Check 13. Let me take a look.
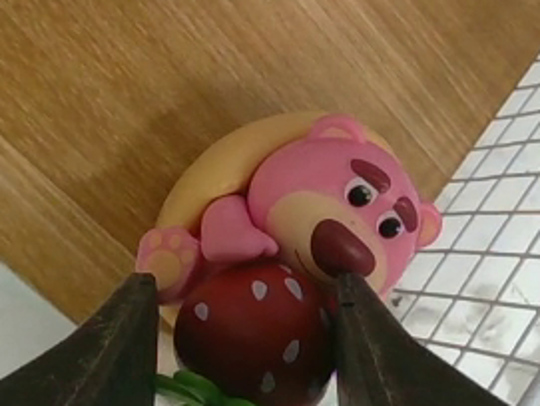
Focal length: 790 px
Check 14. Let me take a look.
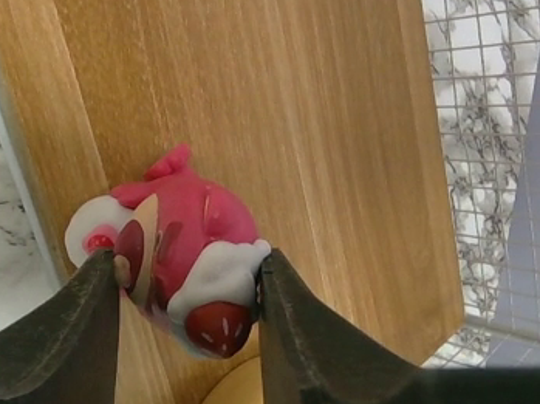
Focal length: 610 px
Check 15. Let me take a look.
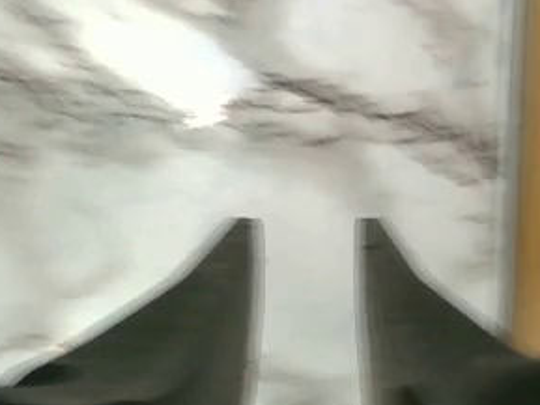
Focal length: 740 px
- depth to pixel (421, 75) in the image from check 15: 260 millimeters.
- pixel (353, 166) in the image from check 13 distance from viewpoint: 153 millimeters.
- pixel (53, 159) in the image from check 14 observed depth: 162 millimeters.
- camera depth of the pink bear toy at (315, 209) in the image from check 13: 148 millimeters.
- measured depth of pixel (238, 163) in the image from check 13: 160 millimeters.
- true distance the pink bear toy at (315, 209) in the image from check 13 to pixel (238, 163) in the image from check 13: 21 millimeters.
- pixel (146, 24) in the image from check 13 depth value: 182 millimeters.
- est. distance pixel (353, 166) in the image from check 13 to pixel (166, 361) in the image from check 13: 52 millimeters.
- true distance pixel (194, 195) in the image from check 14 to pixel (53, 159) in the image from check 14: 46 millimeters.
